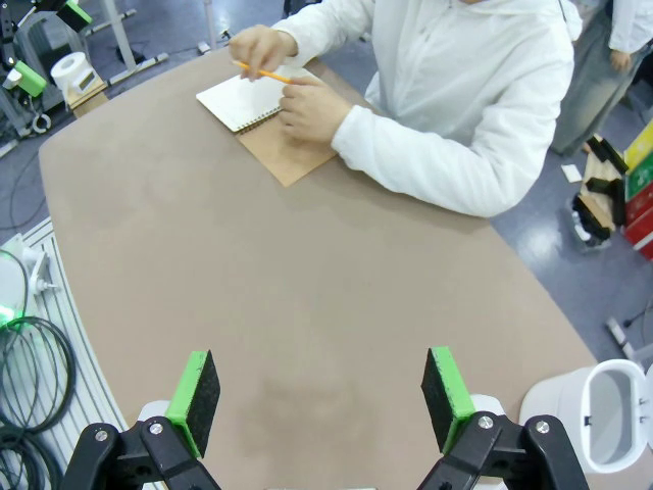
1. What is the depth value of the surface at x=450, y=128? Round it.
About 61 cm.
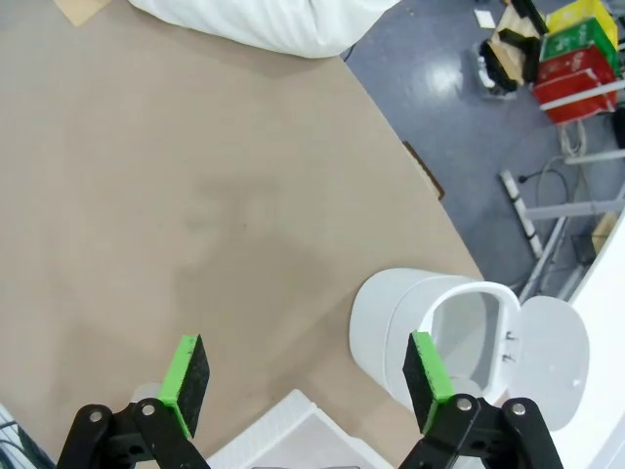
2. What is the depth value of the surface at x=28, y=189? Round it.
About 29 cm.
